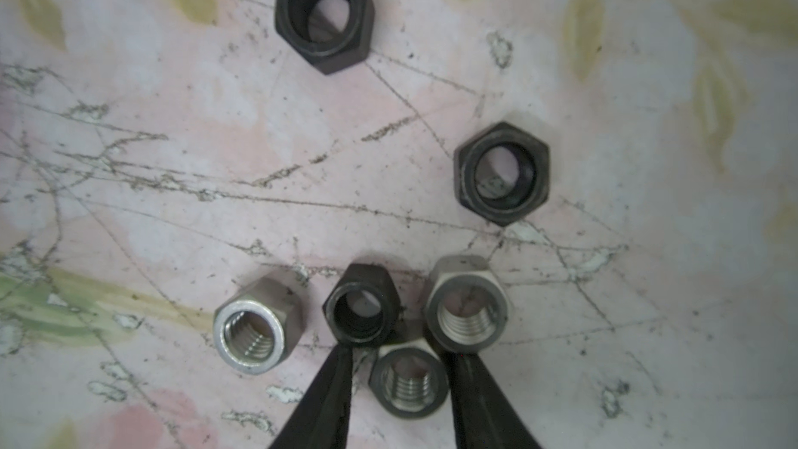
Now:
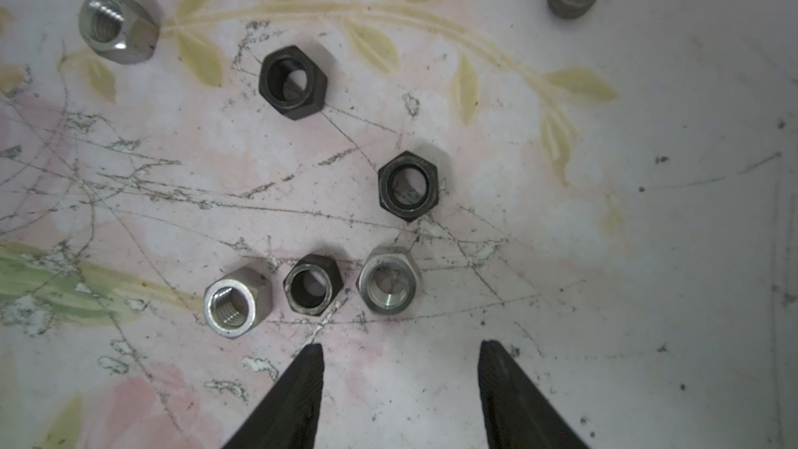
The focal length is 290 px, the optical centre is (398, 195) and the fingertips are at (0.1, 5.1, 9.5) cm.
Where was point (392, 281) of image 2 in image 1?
[463, 298]
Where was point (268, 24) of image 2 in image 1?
out of view
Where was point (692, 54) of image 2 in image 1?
out of view
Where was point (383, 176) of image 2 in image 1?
[467, 160]
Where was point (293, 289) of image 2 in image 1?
[336, 315]
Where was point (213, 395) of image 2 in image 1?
[233, 428]
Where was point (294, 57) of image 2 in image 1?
out of view
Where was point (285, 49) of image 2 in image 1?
out of view
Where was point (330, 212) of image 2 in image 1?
[378, 207]
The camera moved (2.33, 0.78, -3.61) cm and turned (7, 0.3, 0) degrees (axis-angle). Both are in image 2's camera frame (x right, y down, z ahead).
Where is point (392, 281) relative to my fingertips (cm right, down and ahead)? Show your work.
Match in image 1: (463, 298)
Lens distortion: small
Corrected for the turn = (463, 298) rotated by (-7, -0.3, 0) degrees = (465, 340)
Shift in x = 465 - 392 = 73 px
Pixels from centre = 465 - 398 = 67 px
Depth = (focal length · move right - pixels from centre · move ahead) / shift = (290 · 2.33 - 67 · (-3.61)) / 73 = (675.7 - (-241.87)) / 73 = 917.57 / 73 = 12.6 cm
Right of the camera ≈ -0.3 cm
Down from the camera ≈ 3.5 cm
From the fingertips = (right, down, depth) - fingertips = (-0.3, 3.5, 12.6) - (0.1, 5.1, 9.5) = (-0.4, -1.6, 3.1) cm
Between the fingers? no
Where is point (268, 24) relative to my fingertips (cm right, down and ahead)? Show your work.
Match in image 1: out of view, so can't triangulate
Depth ≈ 12.7 cm
Right of the camera ≈ -5.7 cm
Down from the camera ≈ -7.0 cm
From the fingertips = (right, down, depth) - fingertips = (-5.7, -7.0, 12.7) - (0.1, 5.1, 9.5) = (-5.8, -12.1, 3.2) cm
Between the fingers? no
